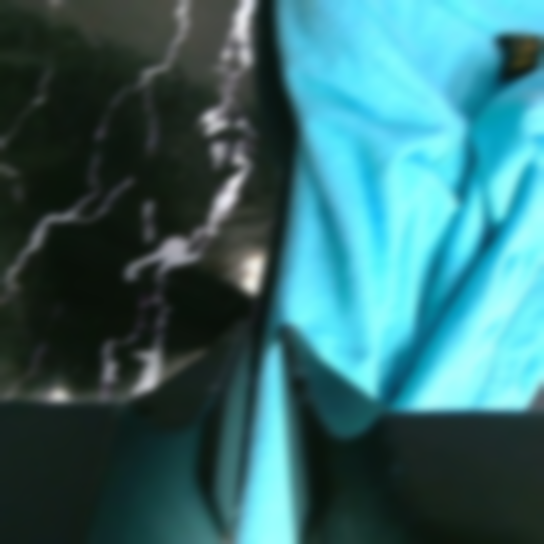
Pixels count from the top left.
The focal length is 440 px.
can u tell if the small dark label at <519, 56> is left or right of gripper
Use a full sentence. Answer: With the gripper as reference, the small dark label at <519, 56> sits to the right.
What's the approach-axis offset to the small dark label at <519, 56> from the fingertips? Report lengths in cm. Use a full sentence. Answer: The forward offset of the small dark label at <519, 56> from the gripper's fingertips along the approach axis is 9.1 cm.
